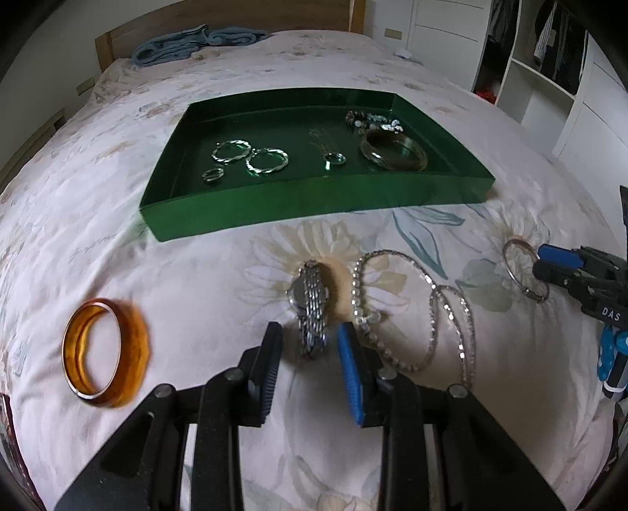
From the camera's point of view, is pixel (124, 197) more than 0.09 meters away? Yep
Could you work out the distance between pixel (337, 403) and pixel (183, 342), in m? 0.088 meters
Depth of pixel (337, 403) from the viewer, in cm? 10.3 centimeters
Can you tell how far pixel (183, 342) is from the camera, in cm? 11.6 centimeters
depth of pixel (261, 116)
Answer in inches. 10.5 inches
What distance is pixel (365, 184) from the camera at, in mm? 155 millimeters
